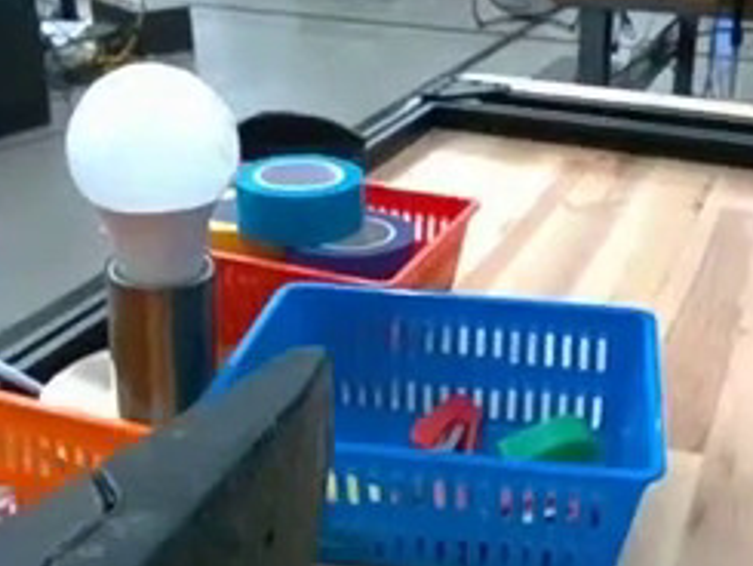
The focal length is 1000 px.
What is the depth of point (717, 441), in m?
0.408
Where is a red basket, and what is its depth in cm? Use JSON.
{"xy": [253, 278], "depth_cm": 43.5}
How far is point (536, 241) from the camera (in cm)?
59.5
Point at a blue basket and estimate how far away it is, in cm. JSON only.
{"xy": [477, 515], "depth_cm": 31.5}
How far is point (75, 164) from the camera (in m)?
0.341
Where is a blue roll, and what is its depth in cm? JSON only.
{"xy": [302, 192], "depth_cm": 45.8}
